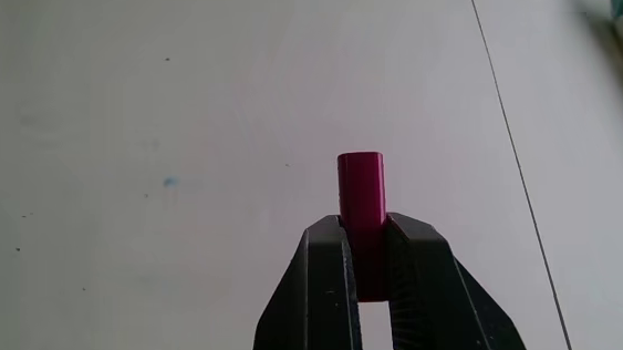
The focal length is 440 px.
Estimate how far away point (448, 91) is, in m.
0.265
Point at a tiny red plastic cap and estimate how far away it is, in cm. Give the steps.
Location: (361, 168)
Edges: (359, 152), (368, 300)
Size in the image = sqrt((368 - 359)^2 + (300 - 152)^2) = 148 px
Real size: about 3.2 cm
Distance from the camera = focal length * real size / size in the image = 440 * 3.2 / 148 = 9.5 cm
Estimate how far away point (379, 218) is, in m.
0.092
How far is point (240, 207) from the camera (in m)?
0.182
